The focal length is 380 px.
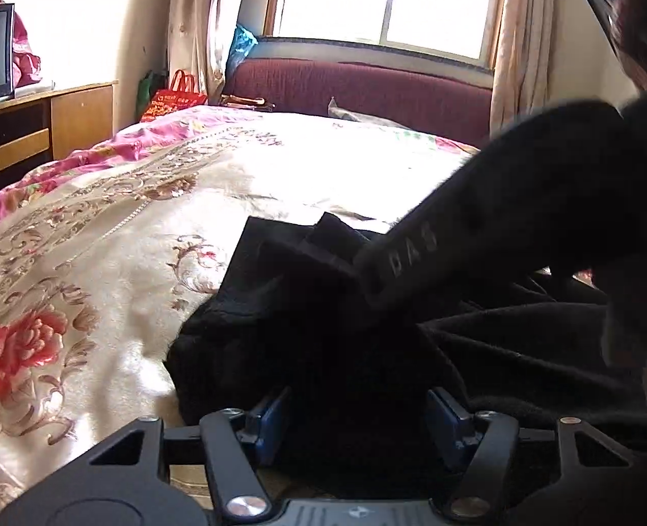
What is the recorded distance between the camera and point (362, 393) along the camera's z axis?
0.153 metres

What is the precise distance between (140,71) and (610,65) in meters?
3.122

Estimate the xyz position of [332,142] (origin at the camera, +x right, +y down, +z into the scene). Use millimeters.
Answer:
(19, -289, 884)

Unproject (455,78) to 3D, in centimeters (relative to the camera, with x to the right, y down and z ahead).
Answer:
(81.7, -121.6, 215.1)

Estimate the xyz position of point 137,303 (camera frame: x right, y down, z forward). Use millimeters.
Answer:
(-146, 28, 272)

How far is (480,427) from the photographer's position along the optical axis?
9.1 centimetres

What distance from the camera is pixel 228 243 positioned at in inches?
14.17

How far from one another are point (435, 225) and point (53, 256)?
0.395 meters

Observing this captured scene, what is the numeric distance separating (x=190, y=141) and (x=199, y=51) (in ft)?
5.550

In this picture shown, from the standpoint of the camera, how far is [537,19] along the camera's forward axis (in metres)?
1.737

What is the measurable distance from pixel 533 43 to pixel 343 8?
1241mm

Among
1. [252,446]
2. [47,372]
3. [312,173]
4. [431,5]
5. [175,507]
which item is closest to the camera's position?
[175,507]

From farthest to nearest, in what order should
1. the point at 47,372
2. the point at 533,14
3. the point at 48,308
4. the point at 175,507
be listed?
the point at 533,14
the point at 48,308
the point at 47,372
the point at 175,507

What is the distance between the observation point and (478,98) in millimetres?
2061

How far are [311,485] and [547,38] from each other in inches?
104.16

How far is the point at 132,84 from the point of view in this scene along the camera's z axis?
82.29 inches

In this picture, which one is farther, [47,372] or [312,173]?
[312,173]

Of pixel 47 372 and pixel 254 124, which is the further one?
pixel 254 124

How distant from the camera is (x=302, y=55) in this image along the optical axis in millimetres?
2220

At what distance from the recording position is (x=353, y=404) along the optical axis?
0.152 metres

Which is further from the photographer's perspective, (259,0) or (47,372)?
(259,0)

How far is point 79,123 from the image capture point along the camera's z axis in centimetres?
113.2

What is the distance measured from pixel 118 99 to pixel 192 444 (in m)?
2.538
